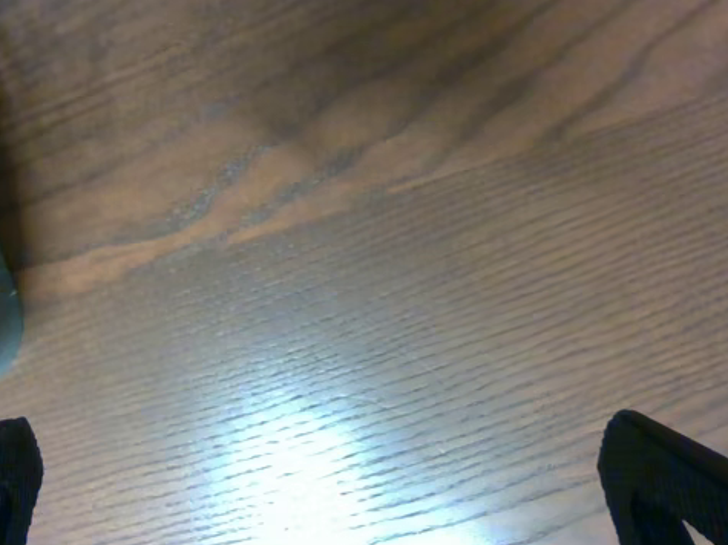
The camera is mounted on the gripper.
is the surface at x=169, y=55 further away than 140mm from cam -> Yes.
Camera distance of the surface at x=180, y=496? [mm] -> 232mm.
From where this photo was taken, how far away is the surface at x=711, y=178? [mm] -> 206mm.
